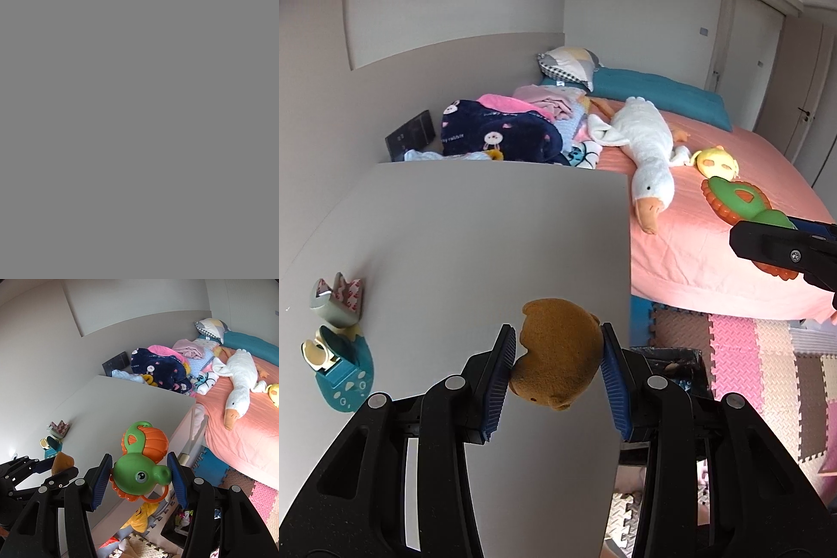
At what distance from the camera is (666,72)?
1989mm

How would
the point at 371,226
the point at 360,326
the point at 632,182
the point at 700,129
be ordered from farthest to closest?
the point at 700,129 > the point at 632,182 > the point at 371,226 > the point at 360,326

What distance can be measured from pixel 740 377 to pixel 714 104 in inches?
71.77

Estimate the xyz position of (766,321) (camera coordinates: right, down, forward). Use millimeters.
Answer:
(1075, 225, 1038)

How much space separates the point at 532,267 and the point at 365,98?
47.7 centimetres

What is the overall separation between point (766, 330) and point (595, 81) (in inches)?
72.03

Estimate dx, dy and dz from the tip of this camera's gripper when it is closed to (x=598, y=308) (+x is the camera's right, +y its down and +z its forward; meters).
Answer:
(0.038, -0.004, 0.111)

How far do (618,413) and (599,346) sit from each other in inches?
1.19

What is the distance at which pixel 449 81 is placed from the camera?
554 mm

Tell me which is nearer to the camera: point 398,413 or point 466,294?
point 398,413

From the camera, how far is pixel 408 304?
235mm

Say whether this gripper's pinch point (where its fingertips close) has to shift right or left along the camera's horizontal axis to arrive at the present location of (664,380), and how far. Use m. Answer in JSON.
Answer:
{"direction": "right", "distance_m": 0.034}

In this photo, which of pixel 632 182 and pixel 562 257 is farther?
pixel 632 182

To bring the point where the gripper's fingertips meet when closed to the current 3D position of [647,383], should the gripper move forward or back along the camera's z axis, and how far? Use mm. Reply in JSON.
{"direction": "back", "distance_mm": 57}

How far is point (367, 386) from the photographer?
17.9 centimetres

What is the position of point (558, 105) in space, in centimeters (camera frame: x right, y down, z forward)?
(0.1, -57.1, 73.5)

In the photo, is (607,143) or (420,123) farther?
(607,143)

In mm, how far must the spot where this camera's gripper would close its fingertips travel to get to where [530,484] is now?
121

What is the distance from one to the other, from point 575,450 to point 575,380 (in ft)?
0.382

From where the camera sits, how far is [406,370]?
7.67 inches

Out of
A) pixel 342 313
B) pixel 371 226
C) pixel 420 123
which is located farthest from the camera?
pixel 420 123

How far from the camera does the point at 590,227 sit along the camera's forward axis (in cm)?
30.5

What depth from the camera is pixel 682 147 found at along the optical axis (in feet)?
3.211

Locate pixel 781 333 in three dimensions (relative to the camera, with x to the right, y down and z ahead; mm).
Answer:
(1166, 294, 992)

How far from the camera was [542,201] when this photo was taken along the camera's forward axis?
332 millimetres

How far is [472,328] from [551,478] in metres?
0.143

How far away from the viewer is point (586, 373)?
0.317 ft
